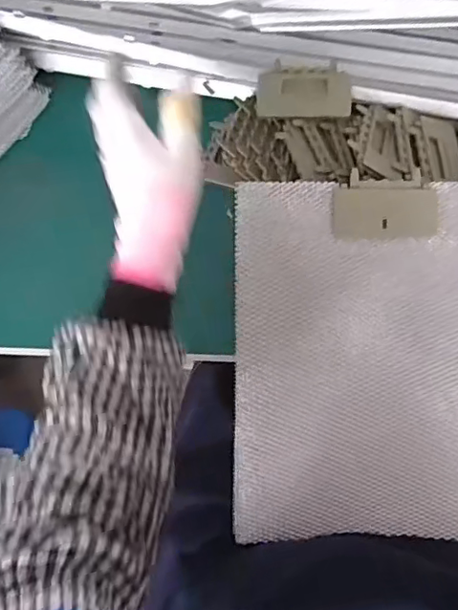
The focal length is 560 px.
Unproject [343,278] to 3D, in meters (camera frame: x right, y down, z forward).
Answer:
(0.102, -0.024, 0.493)

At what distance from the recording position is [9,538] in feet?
1.137

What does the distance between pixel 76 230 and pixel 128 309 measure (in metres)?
0.286

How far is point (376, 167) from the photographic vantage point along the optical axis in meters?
0.484

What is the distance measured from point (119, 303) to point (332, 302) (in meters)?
0.193

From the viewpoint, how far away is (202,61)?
554mm

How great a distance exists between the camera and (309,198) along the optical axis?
0.479 meters

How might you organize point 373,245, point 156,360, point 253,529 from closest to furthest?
point 156,360 < point 373,245 < point 253,529

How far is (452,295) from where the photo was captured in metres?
0.487

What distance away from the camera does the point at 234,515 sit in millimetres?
538

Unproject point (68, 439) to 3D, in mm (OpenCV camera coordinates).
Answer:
(-102, 85, 373)

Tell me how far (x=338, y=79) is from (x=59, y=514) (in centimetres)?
42.0

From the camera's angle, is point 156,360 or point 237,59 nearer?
point 156,360

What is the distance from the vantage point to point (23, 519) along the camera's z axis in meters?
0.353

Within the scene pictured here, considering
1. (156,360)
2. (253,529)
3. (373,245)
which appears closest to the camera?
(156,360)

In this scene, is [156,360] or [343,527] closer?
[156,360]

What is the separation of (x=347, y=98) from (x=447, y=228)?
0.153m

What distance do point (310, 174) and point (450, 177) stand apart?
5.19 inches

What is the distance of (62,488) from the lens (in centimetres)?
35.7

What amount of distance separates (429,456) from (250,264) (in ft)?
0.822

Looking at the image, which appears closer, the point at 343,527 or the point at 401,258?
the point at 401,258

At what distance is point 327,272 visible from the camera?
0.492 m

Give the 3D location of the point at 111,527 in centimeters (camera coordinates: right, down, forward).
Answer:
(-7.1, 13.4, 35.5)
